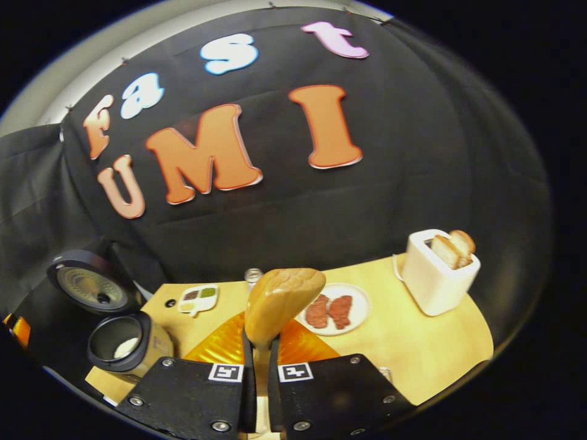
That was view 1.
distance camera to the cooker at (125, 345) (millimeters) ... 283
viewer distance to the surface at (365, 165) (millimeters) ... 586
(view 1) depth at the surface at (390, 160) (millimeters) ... 576
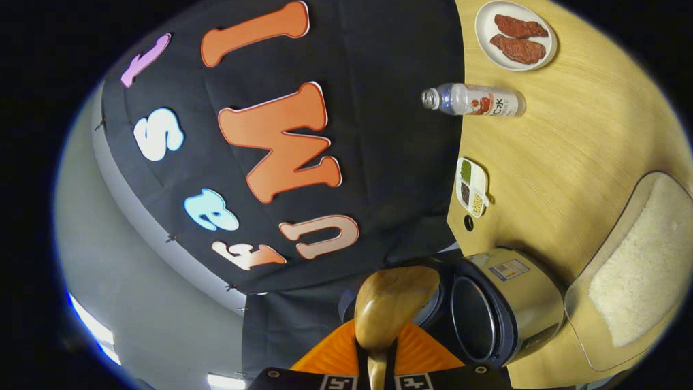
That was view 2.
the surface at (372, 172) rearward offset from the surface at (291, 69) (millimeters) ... 224
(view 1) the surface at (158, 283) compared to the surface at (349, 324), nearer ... surface at (349, 324)
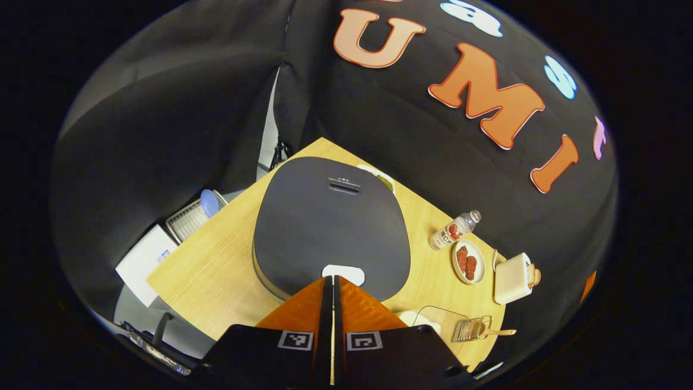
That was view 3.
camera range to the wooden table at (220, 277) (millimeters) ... 291
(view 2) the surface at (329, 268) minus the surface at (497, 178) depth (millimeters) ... 562
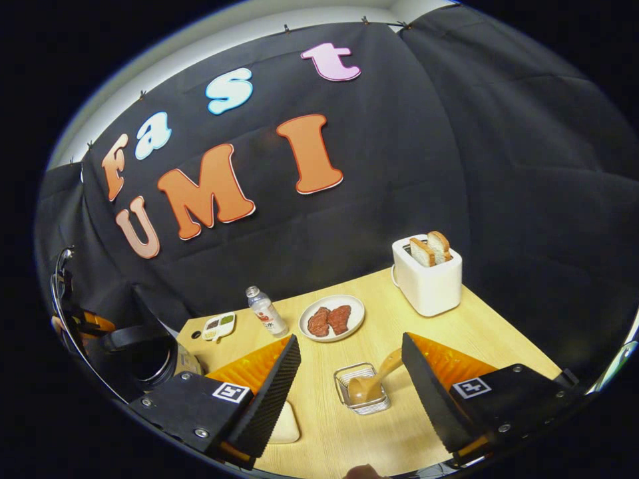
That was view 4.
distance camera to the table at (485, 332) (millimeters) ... 323
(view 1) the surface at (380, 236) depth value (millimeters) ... 674
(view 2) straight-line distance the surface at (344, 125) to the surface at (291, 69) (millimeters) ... 240
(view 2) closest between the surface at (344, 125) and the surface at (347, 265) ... surface at (344, 125)
